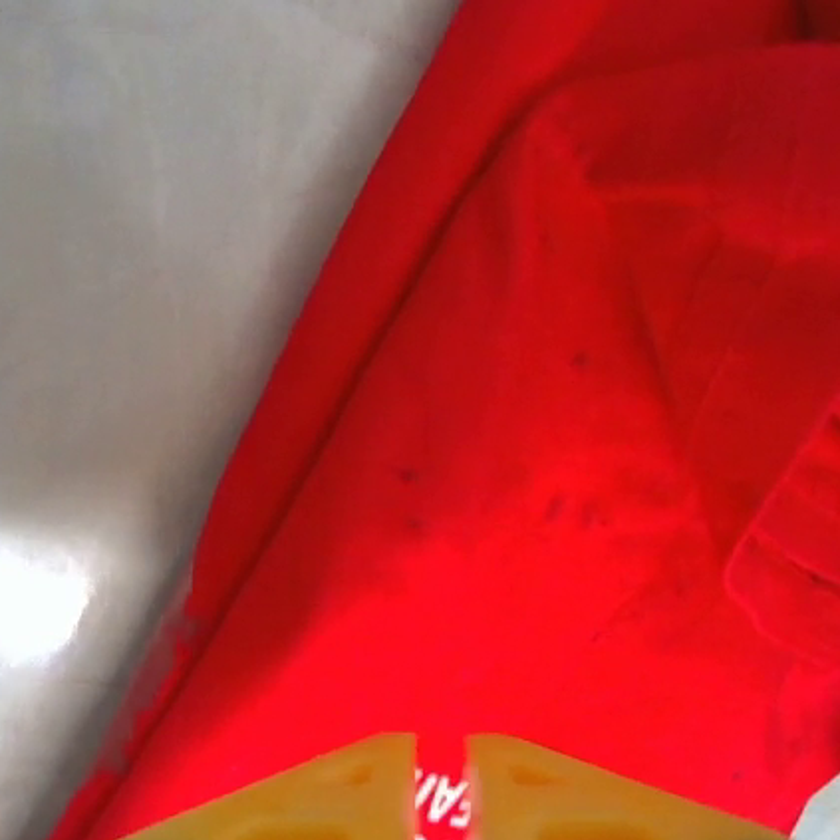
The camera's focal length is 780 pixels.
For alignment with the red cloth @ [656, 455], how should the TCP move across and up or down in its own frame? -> right 36 mm, up 19 mm
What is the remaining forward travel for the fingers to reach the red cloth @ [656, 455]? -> 50 mm
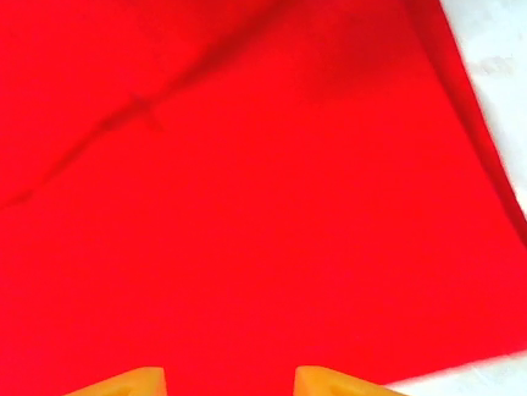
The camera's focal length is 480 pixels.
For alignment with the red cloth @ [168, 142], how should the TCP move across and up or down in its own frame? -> left 19 mm, up 23 mm
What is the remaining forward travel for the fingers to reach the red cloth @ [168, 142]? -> 83 mm
